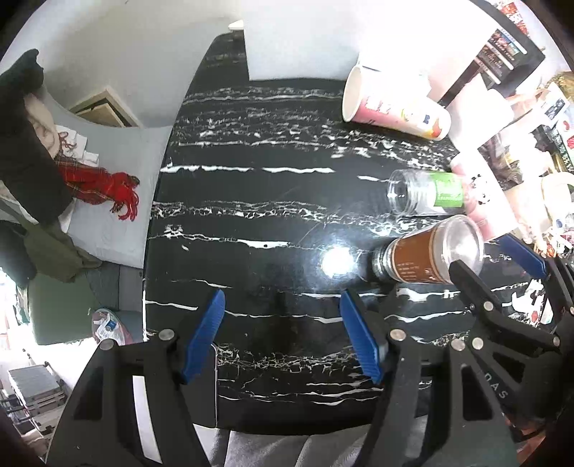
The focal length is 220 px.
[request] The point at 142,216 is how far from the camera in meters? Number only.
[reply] 0.574
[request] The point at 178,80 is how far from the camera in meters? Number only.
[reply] 0.518
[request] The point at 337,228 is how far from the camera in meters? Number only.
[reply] 0.266
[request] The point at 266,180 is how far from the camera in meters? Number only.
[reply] 0.279
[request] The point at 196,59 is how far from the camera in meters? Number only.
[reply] 0.446
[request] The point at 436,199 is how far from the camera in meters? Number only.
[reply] 0.217
